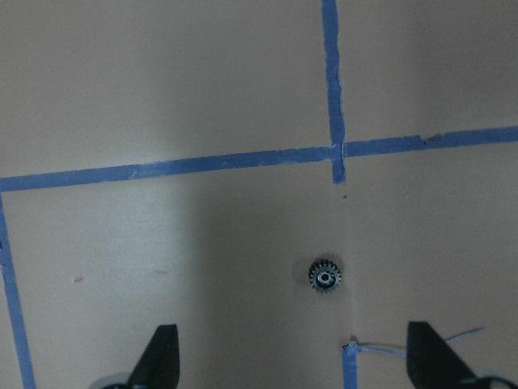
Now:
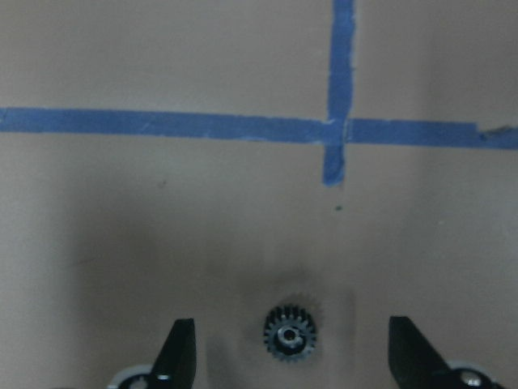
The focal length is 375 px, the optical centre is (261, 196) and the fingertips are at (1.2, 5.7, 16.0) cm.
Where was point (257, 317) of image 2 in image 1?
[303, 269]
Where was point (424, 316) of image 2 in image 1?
[404, 256]
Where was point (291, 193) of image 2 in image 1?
[315, 191]
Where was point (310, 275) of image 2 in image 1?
[332, 240]
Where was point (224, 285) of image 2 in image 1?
[281, 251]
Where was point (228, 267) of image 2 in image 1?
[283, 240]
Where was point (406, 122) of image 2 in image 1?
[379, 140]
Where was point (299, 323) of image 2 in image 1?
[329, 268]
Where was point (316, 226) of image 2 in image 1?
[333, 209]
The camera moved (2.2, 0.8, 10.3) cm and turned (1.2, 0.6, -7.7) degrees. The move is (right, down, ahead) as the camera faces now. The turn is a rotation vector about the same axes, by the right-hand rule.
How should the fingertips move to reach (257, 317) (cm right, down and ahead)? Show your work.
Same point in image 1: (303, 269)
Lens distortion: small
Corrected for the turn = (303, 269) rotated by (-1.2, -0.6, 7.7) degrees = (289, 282)
Shift in y = 282 − 317 = -35 px
Pixels from centre = 282 − 196 = 86 px
Depth = (focal length × move down − pixels from centre × move ahead) / shift = (375 × 0.8 − 86 × 10.3) / (-35) = (300 − 885.8) / (-35) = -585.8 / (-35) = 16.7 cm
Right of the camera = (x − centre x) × depth / focal length = (257 − 261) × 16.7 / 375 = -0.2 cm
Down from the camera = (y − centre y) × depth / focal length = (317 − 196) × 16.7 / 375 = 5.4 cm
Offset = (right, down, depth) − fingertips = (-0.2, 5.4, 16.7) − (1.2, 5.7, 16.0) = (-1.4, -0.3, 0.7) cm
Between the fingers? maybe
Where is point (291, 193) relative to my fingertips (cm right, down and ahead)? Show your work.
Same point in image 1: (315, 191)
Lens distortion: small
Corrected for the turn = (315, 191) rotated by (-1.2, -0.6, 7.7) degrees = (311, 206)
Shift in x = 311 − 291 = 20 px
Pixels from centre = 311 − 261 = 50 px
Depth = (focal length × move right − pixels from centre × move ahead) / shift = (375 × 2.2 − 50 × 10.3) / 20 = (825 − 515) / 20 = 310 / 20 = 15.5 cm
Right of the camera = (x − centre x) × depth / focal length = (291 − 261) × 15.5 / 375 = 1.2 cm
Down from the camera = (y − centre y) × depth / focal length = (193 − 196) × 15.5 / 375 = -0.1 cm
Offset = (right, down, depth) − fingertips = (1.2, -0.1, 15.5) − (1.2, 5.7, 16.0) = (0.0, -5.8, -0.5) cm
Between the fingers? no
